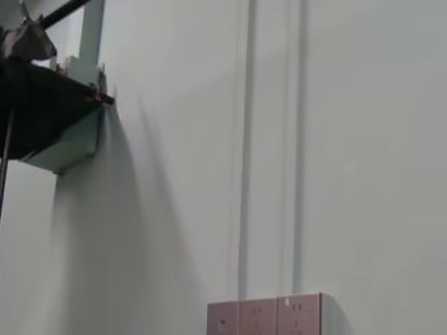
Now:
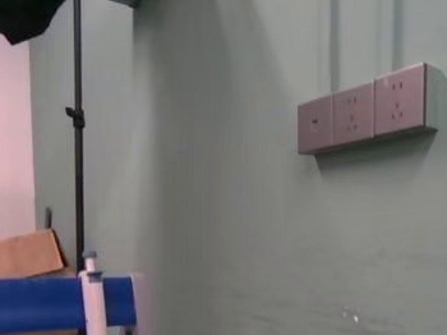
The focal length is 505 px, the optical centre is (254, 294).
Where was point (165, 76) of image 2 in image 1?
[82, 243]
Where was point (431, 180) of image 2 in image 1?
out of view
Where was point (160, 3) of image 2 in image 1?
[84, 178]
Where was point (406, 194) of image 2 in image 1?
out of view
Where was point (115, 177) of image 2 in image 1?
[20, 328]
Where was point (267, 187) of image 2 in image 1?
out of view
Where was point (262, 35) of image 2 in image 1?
[178, 230]
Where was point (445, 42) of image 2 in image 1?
[337, 276]
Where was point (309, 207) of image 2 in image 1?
out of view
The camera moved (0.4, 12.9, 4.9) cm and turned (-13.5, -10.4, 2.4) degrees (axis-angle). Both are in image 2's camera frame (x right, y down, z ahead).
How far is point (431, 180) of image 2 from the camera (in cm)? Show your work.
Same point in image 1: out of view, so can't triangulate
Depth ≈ 73.0 cm
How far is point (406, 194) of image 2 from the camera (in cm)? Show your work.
Same point in image 1: out of view, so can't triangulate
Depth ≈ 76.6 cm
